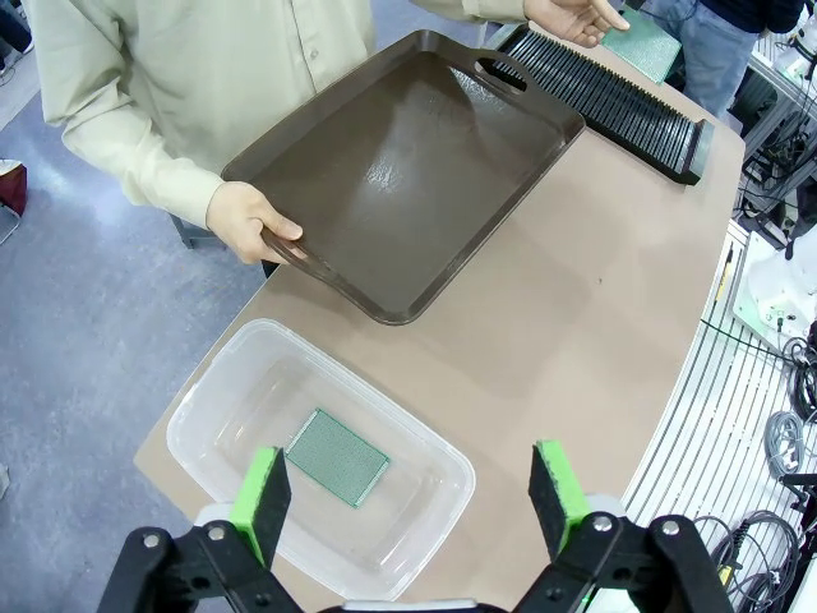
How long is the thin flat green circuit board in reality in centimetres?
11.7

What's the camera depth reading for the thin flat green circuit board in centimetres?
56.7

